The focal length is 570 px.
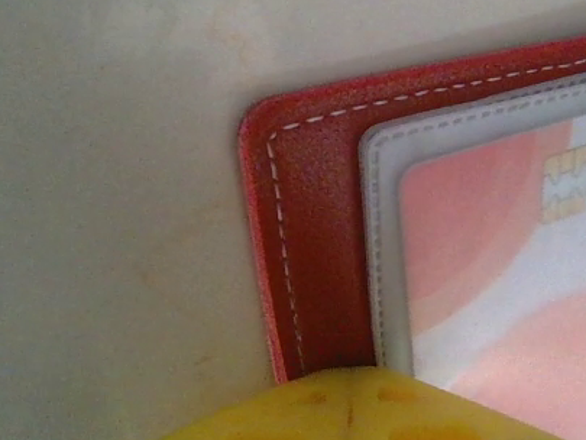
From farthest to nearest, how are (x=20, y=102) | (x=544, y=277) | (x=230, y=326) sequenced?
(x=544, y=277)
(x=230, y=326)
(x=20, y=102)

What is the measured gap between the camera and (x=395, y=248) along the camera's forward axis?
82 millimetres

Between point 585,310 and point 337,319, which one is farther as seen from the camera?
point 585,310

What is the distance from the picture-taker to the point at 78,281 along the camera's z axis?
0.207 ft

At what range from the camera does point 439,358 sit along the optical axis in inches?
3.78

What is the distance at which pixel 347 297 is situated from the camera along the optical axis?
8.3 cm

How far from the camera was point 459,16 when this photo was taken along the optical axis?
0.219 ft

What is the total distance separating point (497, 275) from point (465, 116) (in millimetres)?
32

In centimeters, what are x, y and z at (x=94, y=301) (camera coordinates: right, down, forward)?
(-2.2, 0.9, 6.5)

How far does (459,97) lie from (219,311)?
4.1 centimetres

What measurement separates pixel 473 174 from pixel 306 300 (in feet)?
0.100

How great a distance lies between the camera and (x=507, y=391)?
109mm

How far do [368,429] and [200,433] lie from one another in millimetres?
21

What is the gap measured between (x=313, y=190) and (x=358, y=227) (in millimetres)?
11

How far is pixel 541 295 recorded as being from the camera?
10.2 cm

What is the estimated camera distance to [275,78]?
0.061m

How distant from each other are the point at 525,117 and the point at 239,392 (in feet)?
0.186

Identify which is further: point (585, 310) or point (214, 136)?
point (585, 310)

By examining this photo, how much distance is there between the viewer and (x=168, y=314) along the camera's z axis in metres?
0.069

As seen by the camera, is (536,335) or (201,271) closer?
(201,271)

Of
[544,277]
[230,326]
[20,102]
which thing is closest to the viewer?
[20,102]

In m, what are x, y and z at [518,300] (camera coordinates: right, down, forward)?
(0.040, 0.014, 0.099)

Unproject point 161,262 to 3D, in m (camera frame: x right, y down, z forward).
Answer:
(-0.015, 0.005, 0.066)
